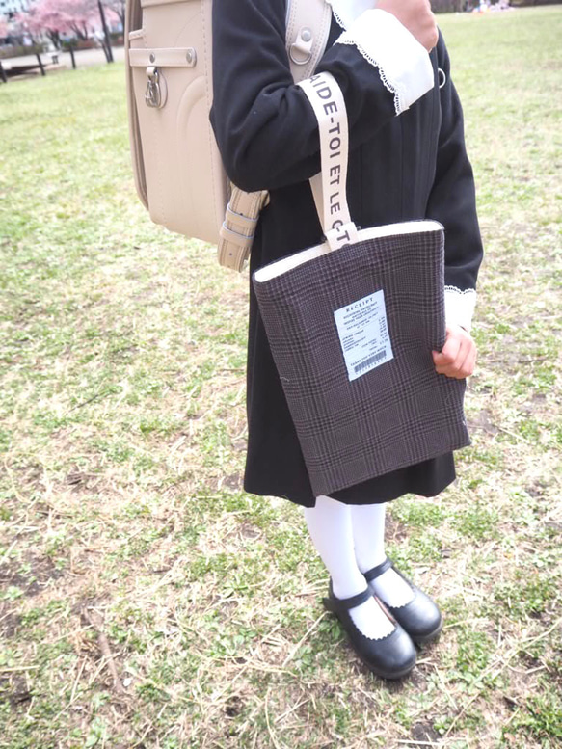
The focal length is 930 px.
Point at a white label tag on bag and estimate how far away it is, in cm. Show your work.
Location: (363, 334)
Edge pixels: (362, 374), (365, 297)
Span in the image = sqrt((365 - 362)**2 + (374 - 297)**2) = 77 px
True span ~ 9.6 cm
Depth = focal length * true span / span in the image = 930 * 9.6 / 77 = 115.9 cm
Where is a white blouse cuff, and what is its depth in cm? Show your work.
Location: (391, 55)
Edge pixels: (361, 14), (422, 95)
Span in the image = sqrt((422 - 361)**2 + (95 - 14)**2) = 101 px
True span ~ 11.4 cm
Depth = focal length * true span / span in the image = 930 * 11.4 / 101 = 105.0 cm
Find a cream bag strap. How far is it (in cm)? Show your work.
Location: (332, 158)
Edge pixels: (324, 73), (339, 245)
Span in the image = sqrt((339 - 324)**2 + (245 - 73)**2) = 173 px
True span ~ 19.4 cm
Depth = focal length * true span / span in the image = 930 * 19.4 / 173 = 104.3 cm
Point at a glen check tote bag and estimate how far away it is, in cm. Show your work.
Location: (360, 331)
Edge pixels: (325, 73), (377, 475)
Span in the image = sqrt((377 - 325)**2 + (475 - 73)**2) = 405 px
True span ~ 50.1 cm
Depth = focal length * true span / span in the image = 930 * 50.1 / 405 = 115.0 cm
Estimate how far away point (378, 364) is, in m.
1.196
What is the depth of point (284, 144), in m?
1.027
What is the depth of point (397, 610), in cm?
157.8
